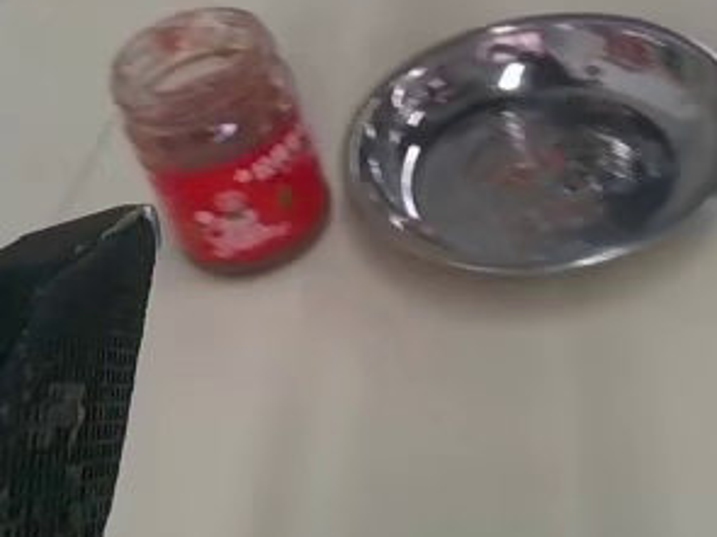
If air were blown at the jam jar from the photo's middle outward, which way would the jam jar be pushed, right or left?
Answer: Left.
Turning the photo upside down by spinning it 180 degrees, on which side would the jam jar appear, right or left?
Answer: Right.
